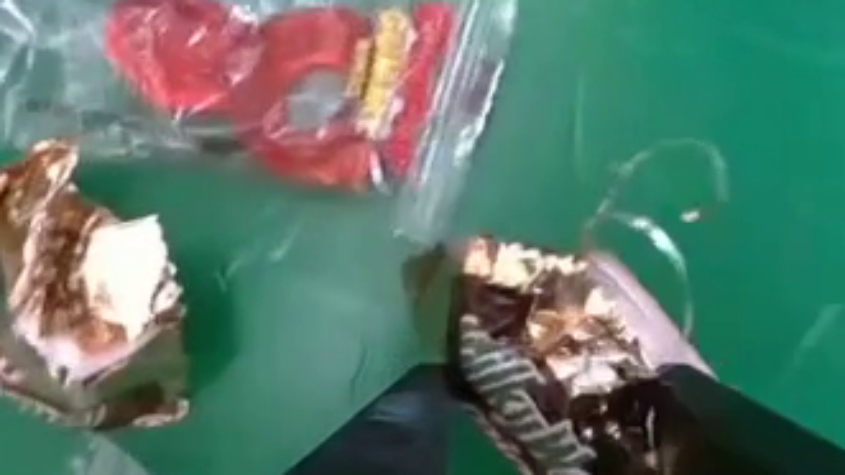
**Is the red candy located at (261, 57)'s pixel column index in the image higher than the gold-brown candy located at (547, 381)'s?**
no

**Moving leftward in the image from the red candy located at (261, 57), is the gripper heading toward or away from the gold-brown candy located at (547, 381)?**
away from

